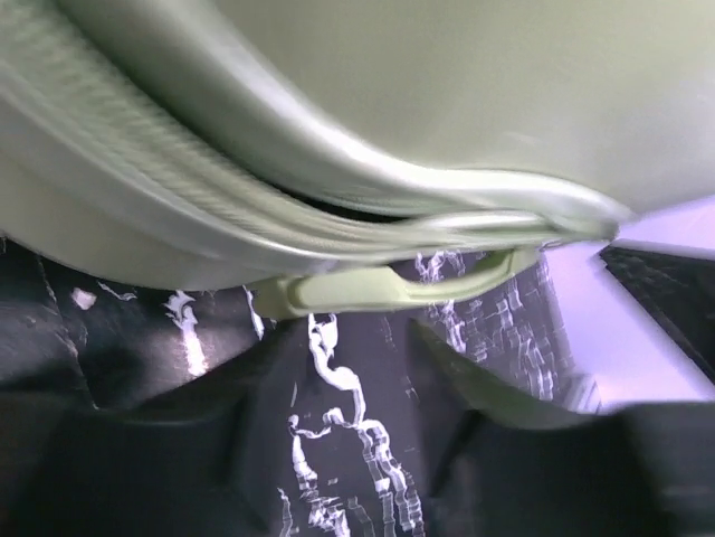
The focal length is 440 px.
Question: Is pixel (575, 324) farther from the camera than pixel (210, 187), or is it the other way around?
Answer: The farther one is pixel (575, 324).

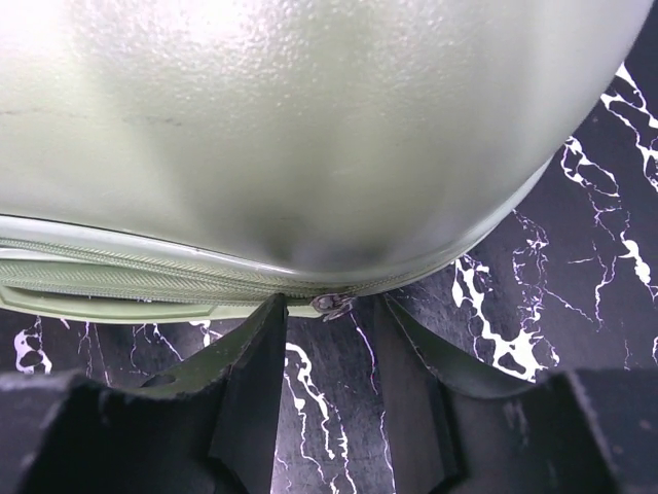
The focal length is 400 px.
Question: Is pixel (523, 456) farther from the camera than pixel (432, 362), or is it the other way around?
Answer: The farther one is pixel (432, 362).

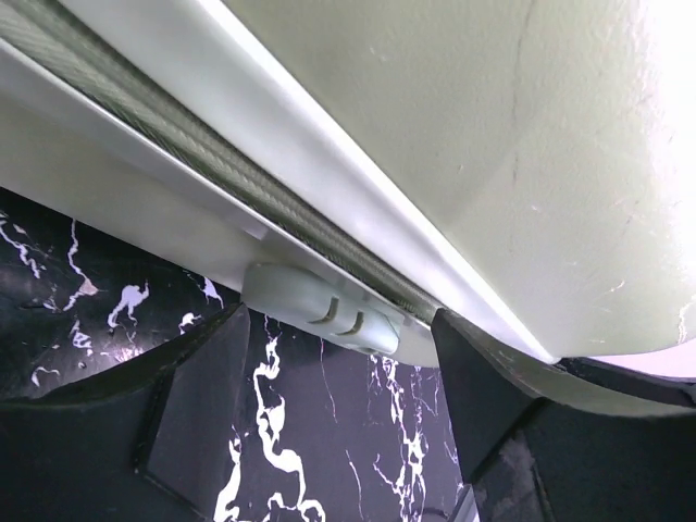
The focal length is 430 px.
Question: Is pixel (50, 252) farther from the camera than pixel (309, 344), or is it the other way around?
Answer: The farther one is pixel (309, 344).

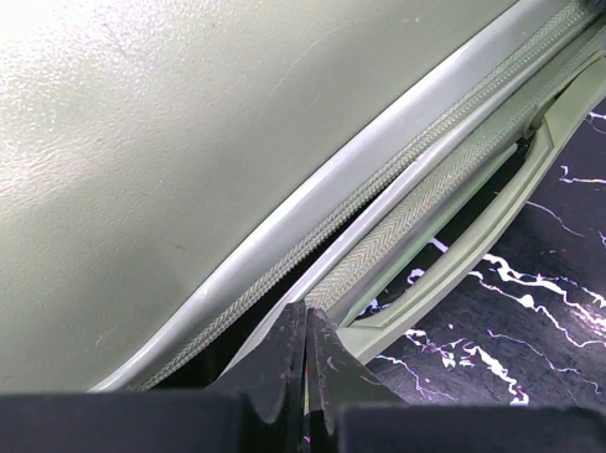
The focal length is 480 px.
Question: Is pixel (592, 26) farther from the camera than pixel (45, 79), or is it the other way around?
Answer: The farther one is pixel (592, 26).

